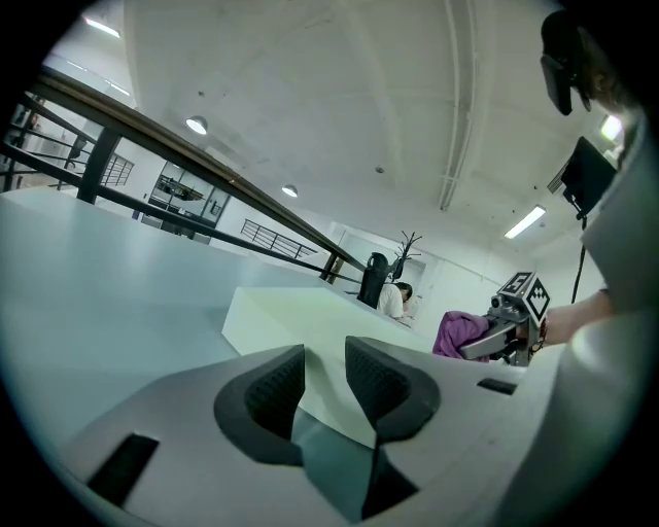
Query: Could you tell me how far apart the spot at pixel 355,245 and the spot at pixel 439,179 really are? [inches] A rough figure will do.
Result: 116 inches
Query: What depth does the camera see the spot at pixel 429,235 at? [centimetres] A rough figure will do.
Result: 368 centimetres
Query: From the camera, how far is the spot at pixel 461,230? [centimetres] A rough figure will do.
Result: 333 centimetres
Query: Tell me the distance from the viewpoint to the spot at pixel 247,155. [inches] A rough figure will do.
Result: 170 inches
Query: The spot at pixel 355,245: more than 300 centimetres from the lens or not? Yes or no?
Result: Yes
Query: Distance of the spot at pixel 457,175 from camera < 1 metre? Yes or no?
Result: No
